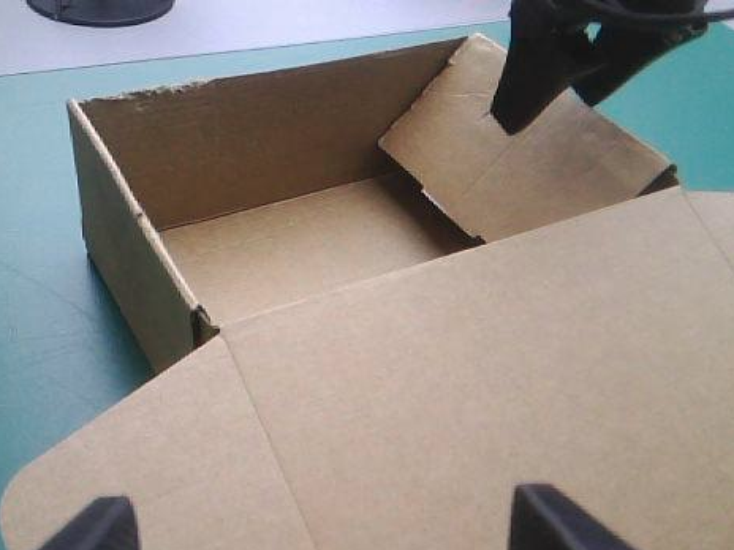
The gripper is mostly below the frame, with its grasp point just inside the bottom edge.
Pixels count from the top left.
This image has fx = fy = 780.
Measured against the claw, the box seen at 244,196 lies left.
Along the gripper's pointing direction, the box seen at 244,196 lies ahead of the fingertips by 42.7 centimeters.
